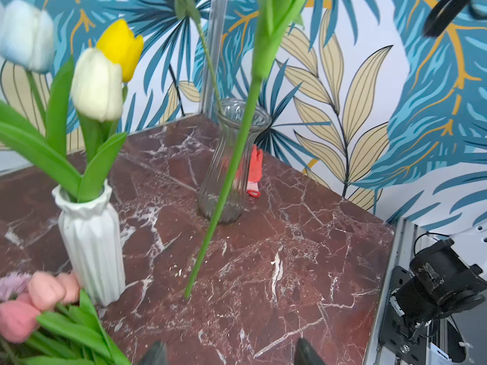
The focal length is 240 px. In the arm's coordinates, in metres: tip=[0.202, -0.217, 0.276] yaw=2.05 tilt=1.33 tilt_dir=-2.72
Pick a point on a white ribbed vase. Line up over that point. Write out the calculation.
White ribbed vase: pixel (88, 221)
Going straight down, the gripper lands: below the image
Gap right in the image ~ -0.127 m
Gap up in the image ~ 0.150 m
Image right, in the arm's axes = (cos(yaw), sin(yaw)) = (cos(2.05), sin(2.05)) = (-0.461, 0.887)
Image up, in the arm's axes = (-sin(yaw), cos(yaw)) = (-0.887, -0.461)
Move = gap right * image right + gap up * image up = -0.127 * (-0.461, 0.887) + 0.150 * (-0.887, -0.461) = (-0.075, -0.182) m
New position = tip + move = (0.202, -0.217) + (-0.075, -0.182) = (0.127, -0.399) m
Length of the move = sqrt((-0.075)**2 + (-0.182)**2) = 0.197 m
Lined up before the move (within 0.02 m)? 0.197 >= 0.02, so no
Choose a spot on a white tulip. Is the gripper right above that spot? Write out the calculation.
White tulip: pixel (96, 88)
Going straight down, the gripper lands: below the image
Gap right in the image ~ -0.102 m
Gap up in the image ~ 0.146 m
Image right, in the arm's axes = (cos(yaw), sin(yaw)) = (cos(2.05), sin(2.05)) = (-0.461, 0.887)
Image up, in the arm's axes = (-sin(yaw), cos(yaw)) = (-0.887, -0.461)
Move = gap right * image right + gap up * image up = -0.102 * (-0.461, 0.887) + 0.146 * (-0.887, -0.461) = (-0.082, -0.158) m
New position = tip + move = (0.202, -0.217) + (-0.082, -0.158) = (0.120, -0.375) m
Length of the move = sqrt((-0.082)**2 + (-0.158)**2) = 0.178 m
Lined up (within 0.02 m)? 0.178 >= 0.02, so no
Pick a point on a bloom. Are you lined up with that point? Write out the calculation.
Bloom: pixel (26, 32)
Going straight down, the gripper lands: below the image
Gap right in the image ~ -0.155 m
Gap up in the image ~ 0.165 m
Image right, in the arm's axes = (cos(yaw), sin(yaw)) = (cos(2.05), sin(2.05)) = (-0.461, 0.887)
Image up, in the arm's axes = (-sin(yaw), cos(yaw)) = (-0.887, -0.461)
Move = gap right * image right + gap up * image up = -0.155 * (-0.461, 0.887) + 0.165 * (-0.887, -0.461) = (-0.075, -0.214) m
New position = tip + move = (0.202, -0.217) + (-0.075, -0.214) = (0.127, -0.431) m
Length of the move = sqrt((-0.075)**2 + (-0.214)**2) = 0.227 m
Lined up (within 0.02 m)? 0.227 >= 0.02, so no
